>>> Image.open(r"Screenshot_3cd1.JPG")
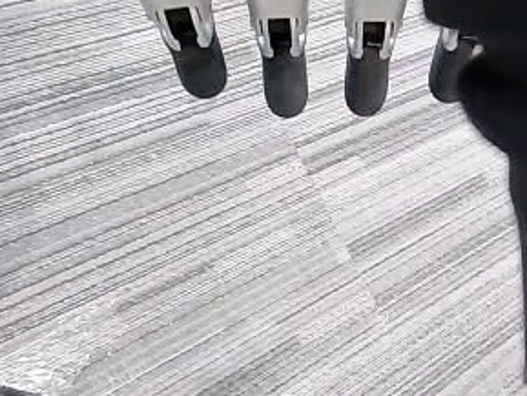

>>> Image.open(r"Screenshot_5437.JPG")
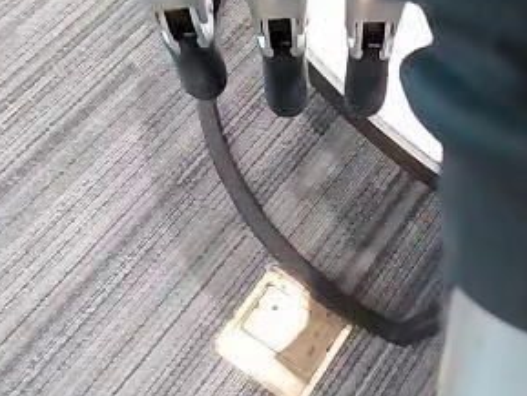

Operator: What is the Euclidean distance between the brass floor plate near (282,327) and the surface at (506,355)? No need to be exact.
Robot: The real-world distance between the brass floor plate near (282,327) and the surface at (506,355) is approximately 541mm.
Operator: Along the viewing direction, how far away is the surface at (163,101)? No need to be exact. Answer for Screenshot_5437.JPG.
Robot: Looking through the camera, the surface at (163,101) is about 679mm away.
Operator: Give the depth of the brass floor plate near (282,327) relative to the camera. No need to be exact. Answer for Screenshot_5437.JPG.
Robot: The distance between the lens and the brass floor plate near (282,327) is 599mm.
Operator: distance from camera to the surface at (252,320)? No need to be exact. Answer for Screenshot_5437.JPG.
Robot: The camera is separated from the surface at (252,320) by 600mm.
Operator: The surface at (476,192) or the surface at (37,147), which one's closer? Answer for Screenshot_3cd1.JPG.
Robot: Of the surface at (476,192) and the surface at (37,147), the one nearer the lens is the surface at (37,147).
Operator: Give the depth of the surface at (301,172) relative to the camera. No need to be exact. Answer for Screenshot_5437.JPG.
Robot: Judging by eye, the surface at (301,172) is 655mm from the camera.
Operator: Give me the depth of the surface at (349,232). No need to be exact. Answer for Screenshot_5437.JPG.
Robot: The surface at (349,232) appears at a camera distance of 633mm.
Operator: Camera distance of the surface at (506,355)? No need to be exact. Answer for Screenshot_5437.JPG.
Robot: The z-distance from the camera to the surface at (506,355) is 72mm.
